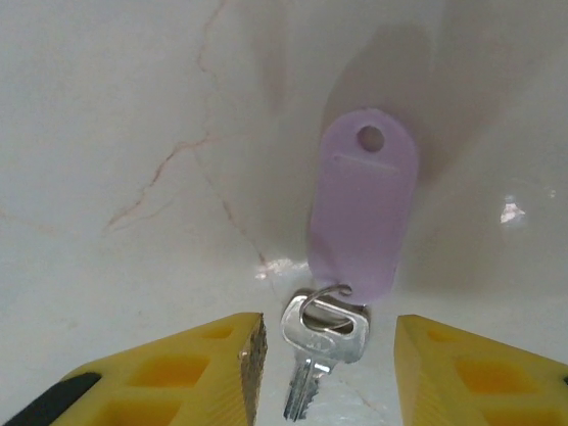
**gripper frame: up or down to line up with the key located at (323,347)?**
Down.

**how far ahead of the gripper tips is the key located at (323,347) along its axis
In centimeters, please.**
1.4 cm.

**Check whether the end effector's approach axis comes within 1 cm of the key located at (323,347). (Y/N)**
N.

